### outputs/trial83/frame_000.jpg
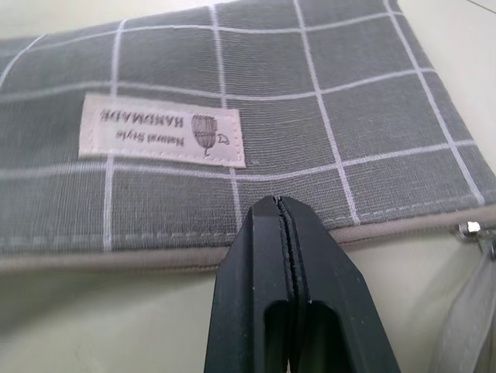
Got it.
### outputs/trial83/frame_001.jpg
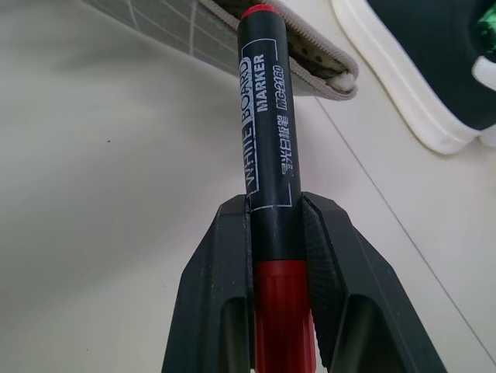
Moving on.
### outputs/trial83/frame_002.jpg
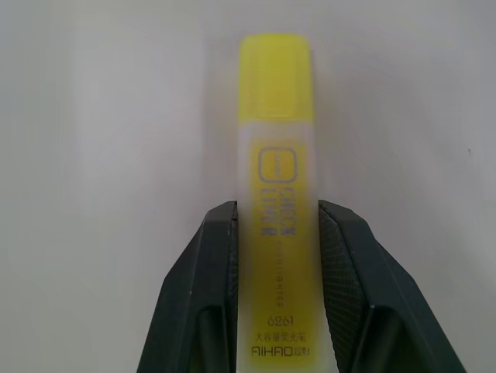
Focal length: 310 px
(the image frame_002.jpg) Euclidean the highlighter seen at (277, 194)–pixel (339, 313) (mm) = 34
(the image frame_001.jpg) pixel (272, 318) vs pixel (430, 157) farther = pixel (430, 157)
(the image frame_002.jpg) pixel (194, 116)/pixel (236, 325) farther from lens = pixel (194, 116)
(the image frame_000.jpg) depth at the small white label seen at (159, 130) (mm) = 102
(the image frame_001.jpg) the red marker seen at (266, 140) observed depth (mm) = 90
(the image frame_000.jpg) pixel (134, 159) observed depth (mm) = 96
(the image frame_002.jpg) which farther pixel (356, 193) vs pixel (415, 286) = pixel (356, 193)
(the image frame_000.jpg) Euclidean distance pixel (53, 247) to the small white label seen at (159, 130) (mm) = 46
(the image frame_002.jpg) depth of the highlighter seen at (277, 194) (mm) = 87
